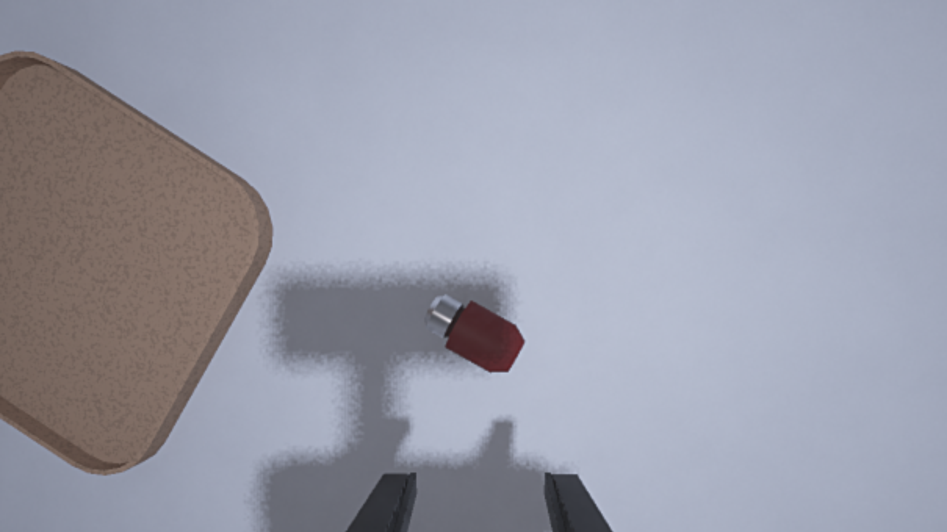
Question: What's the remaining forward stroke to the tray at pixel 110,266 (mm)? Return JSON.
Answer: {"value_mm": 132}

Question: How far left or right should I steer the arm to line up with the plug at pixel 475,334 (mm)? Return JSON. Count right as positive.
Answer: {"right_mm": -3}

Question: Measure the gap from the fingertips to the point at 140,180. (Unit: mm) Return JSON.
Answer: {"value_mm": 227}

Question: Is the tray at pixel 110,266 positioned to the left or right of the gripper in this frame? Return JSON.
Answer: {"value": "left"}

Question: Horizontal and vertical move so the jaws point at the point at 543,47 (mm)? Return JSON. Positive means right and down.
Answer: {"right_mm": 28, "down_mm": -140}

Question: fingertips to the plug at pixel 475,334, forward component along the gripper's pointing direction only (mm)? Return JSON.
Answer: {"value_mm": 88}

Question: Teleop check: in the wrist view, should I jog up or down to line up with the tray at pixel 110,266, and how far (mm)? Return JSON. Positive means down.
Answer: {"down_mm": -44}

